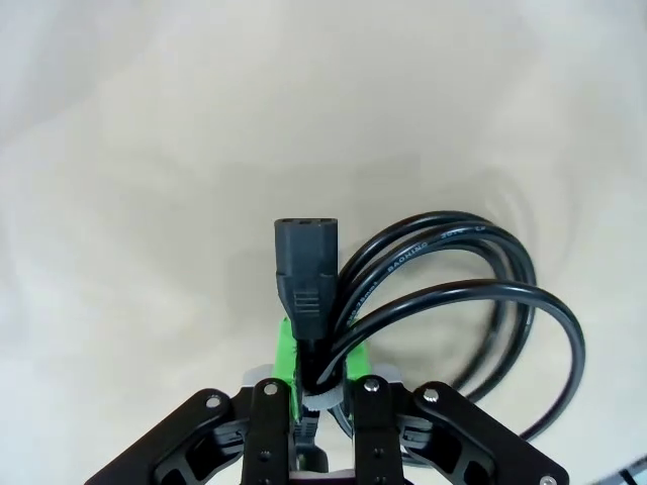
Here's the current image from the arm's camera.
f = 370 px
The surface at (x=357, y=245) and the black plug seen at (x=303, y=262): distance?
I get 5.5 centimetres.
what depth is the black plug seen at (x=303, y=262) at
12.4 centimetres.
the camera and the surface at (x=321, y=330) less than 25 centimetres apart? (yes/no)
yes
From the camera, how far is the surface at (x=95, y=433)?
The camera is 21.1 centimetres from the surface at (x=95, y=433).
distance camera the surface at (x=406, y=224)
16.0 centimetres from the camera.
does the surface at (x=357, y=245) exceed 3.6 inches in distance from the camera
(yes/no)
yes
